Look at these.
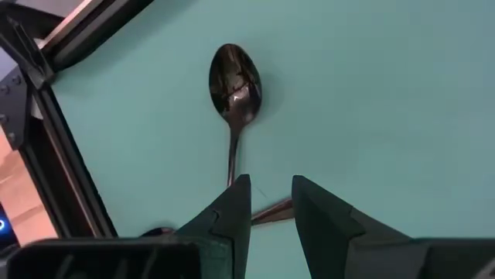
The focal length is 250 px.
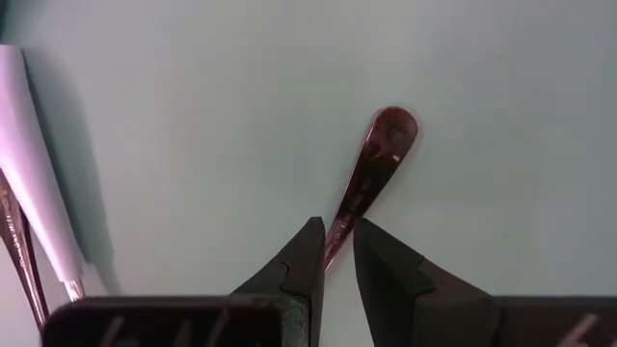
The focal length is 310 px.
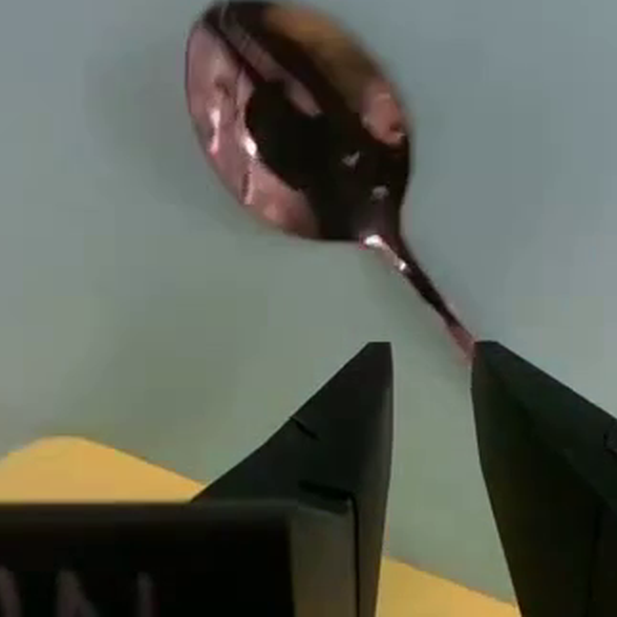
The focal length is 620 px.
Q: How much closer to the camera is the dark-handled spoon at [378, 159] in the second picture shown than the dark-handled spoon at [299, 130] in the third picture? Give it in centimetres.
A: 2.1 centimeters.
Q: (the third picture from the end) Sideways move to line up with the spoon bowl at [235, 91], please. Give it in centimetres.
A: 2.0 centimeters to the left.
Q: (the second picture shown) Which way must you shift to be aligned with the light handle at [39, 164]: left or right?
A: Left.
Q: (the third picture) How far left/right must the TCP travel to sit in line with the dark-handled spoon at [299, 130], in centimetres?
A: 2.9 centimeters to the left.
